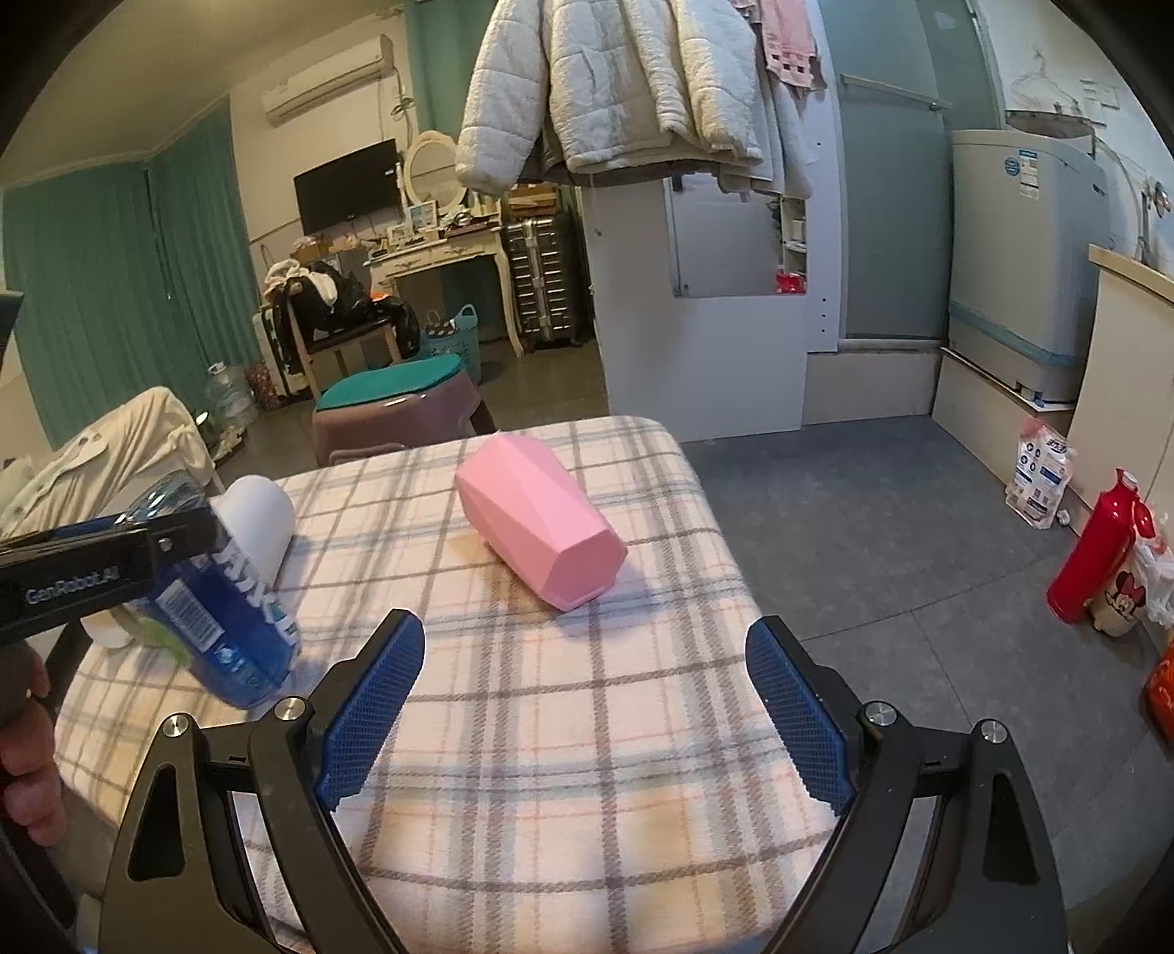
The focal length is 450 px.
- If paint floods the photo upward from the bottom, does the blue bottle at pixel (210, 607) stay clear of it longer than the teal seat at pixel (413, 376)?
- no
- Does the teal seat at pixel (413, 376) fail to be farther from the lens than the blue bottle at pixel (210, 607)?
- no
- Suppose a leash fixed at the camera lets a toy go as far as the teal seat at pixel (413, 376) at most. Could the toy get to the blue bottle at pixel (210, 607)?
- yes
